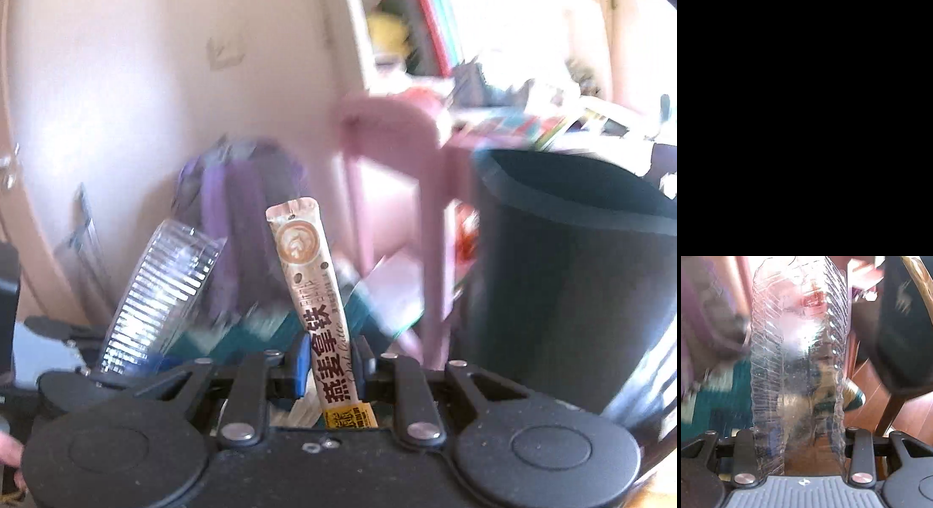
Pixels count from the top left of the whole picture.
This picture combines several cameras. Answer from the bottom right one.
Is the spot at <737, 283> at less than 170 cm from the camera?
Yes.
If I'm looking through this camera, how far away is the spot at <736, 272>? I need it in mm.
682 mm.
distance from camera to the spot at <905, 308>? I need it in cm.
33.2 cm.
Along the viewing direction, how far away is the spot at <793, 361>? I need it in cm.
10.1 cm.
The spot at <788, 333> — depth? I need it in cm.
10.2 cm.
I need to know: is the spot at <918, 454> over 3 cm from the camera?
Yes.
